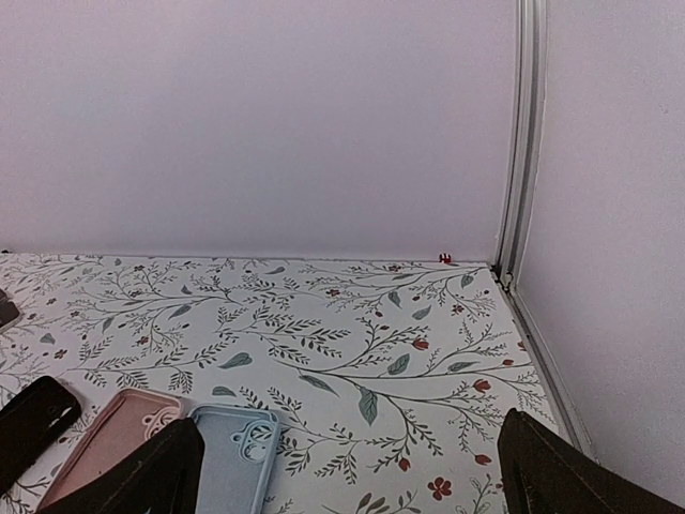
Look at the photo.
In the gripper's own frame, what is the left/right and up/down move toward the dark phone case near (44, 423)?

Along its own axes, the gripper should go toward the dark phone case near (44, 423) by 27.0 centimeters left and 14.5 centimeters down.

Robot, how far forward along the gripper's pointing direction is the dark phone case near (44, 423) from your fingertips?

In the gripper's forward direction, the gap from the tips to the dark phone case near (44, 423) measures 7.9 centimeters.

